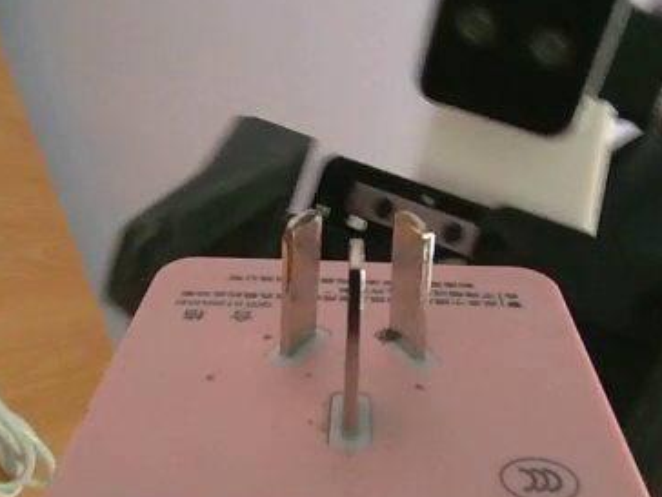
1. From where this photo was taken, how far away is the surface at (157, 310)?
99 millimeters from the camera.
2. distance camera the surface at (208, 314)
I'd say 98 millimeters.
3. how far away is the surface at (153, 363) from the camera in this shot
89 millimeters, roughly.
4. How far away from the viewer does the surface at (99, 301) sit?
I'd estimate 770 millimeters.
